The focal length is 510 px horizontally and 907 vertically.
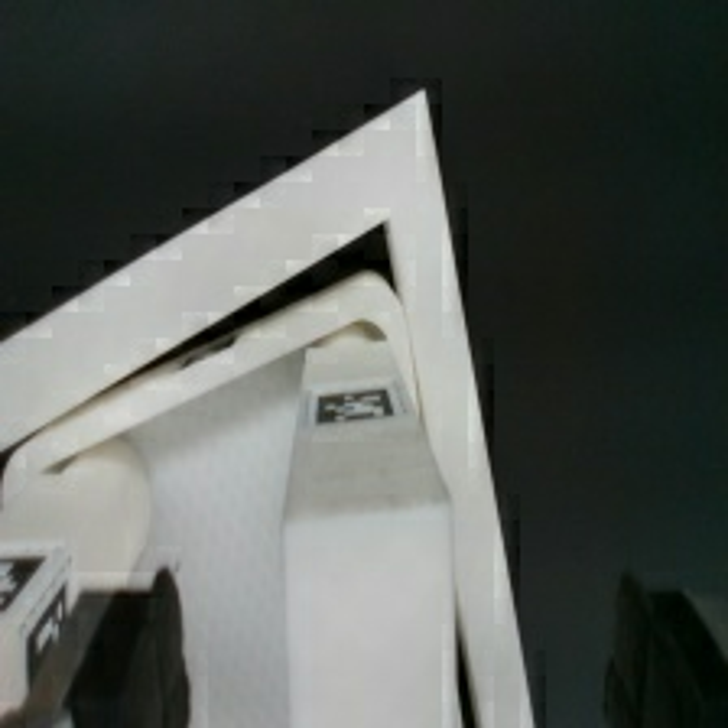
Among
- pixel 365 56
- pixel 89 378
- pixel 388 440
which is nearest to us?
pixel 388 440

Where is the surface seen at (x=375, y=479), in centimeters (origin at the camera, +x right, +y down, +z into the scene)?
(0.1, 1.4, 10.3)

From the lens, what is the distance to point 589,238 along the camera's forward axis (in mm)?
222

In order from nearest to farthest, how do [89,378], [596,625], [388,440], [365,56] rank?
[388,440]
[89,378]
[365,56]
[596,625]

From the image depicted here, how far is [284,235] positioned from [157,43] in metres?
0.070

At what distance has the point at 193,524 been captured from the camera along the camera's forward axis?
0.220 m

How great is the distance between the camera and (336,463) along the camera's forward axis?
0.110 metres

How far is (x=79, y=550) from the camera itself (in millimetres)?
159

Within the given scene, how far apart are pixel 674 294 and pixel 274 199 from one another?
6.86 inches

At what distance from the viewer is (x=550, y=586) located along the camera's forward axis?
0.774 feet

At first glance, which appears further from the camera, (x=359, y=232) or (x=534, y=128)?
(x=534, y=128)

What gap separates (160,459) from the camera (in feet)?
0.709

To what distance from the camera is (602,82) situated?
0.216m

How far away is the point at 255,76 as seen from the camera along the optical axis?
20.6 cm

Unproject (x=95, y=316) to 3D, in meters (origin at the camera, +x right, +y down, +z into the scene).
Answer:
(-0.098, -0.008, 0.184)

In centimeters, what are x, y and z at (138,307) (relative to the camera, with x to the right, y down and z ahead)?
(-8.3, -1.0, 18.5)

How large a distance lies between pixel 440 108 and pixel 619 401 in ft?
0.356

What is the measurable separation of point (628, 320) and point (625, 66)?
0.061 m

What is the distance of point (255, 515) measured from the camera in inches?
8.74

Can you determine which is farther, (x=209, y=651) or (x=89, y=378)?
(x=209, y=651)

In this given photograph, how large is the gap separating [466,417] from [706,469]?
124 mm

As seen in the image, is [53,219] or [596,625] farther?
[596,625]

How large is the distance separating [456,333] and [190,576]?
12.8 centimetres
